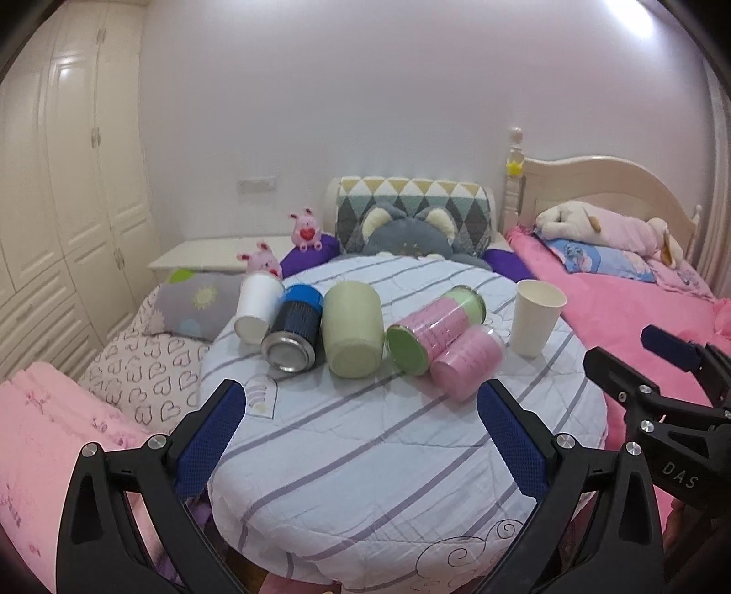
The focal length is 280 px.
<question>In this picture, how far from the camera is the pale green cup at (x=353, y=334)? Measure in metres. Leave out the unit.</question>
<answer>0.291</answer>
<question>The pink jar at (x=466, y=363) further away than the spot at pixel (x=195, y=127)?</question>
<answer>Nope.</answer>
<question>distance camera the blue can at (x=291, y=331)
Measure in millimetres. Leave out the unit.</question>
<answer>298</answer>
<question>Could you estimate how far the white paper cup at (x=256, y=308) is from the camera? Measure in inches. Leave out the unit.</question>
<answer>13.6</answer>
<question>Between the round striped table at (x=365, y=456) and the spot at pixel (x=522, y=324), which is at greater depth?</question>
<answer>spot at pixel (x=522, y=324)</answer>
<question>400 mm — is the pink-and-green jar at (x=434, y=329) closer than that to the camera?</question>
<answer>Yep.</answer>
